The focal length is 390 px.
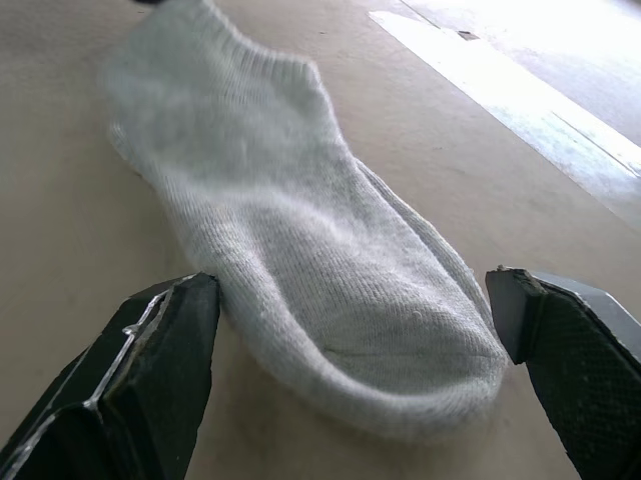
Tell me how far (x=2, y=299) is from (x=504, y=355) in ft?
0.47

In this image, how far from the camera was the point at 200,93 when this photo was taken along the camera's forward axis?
150 millimetres

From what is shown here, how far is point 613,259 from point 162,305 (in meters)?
0.17

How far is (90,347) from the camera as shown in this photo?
6.4cm

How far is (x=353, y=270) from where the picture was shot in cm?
10.8

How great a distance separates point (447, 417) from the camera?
0.294ft

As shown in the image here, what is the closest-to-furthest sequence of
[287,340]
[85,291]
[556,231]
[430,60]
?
1. [287,340]
2. [85,291]
3. [556,231]
4. [430,60]

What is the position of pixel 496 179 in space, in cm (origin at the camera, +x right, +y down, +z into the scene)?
(7.9, -2.6, 17.6)

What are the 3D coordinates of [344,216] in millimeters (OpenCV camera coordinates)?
(7, -7, 129)

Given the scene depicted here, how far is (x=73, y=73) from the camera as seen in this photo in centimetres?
18.8

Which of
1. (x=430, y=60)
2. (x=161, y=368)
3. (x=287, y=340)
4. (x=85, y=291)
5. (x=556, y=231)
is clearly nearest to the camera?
(x=161, y=368)

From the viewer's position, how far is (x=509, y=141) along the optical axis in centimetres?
19.5

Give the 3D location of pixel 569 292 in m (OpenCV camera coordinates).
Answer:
(0.048, 0.011, 0.075)

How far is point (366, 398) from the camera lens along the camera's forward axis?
0.294ft

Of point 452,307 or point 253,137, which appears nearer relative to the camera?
point 452,307

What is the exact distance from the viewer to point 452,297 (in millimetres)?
110

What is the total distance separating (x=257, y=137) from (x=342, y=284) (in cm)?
7.0

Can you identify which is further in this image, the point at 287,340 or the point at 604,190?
the point at 604,190

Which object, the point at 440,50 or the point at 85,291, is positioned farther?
the point at 440,50

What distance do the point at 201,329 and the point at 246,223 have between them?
0.04 metres

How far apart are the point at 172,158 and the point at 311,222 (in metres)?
0.06

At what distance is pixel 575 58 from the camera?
0.842ft

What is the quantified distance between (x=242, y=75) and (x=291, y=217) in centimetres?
7.3
